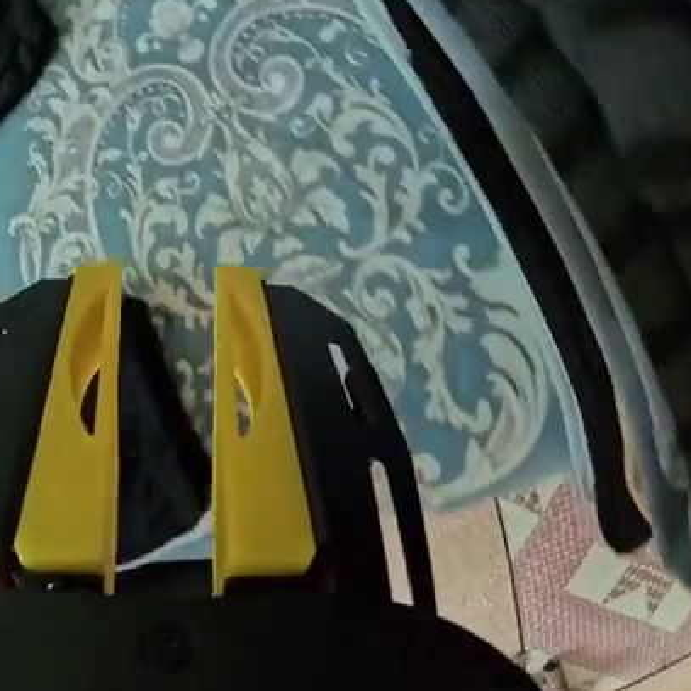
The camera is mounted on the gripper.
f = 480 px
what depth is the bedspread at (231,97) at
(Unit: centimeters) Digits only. 23.6
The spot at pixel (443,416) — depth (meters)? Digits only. 0.230
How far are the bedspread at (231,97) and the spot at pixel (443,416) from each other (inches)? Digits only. 7.8
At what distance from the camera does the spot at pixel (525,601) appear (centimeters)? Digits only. 73.5
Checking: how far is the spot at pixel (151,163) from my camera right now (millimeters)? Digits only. 242
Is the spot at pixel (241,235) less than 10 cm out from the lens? no
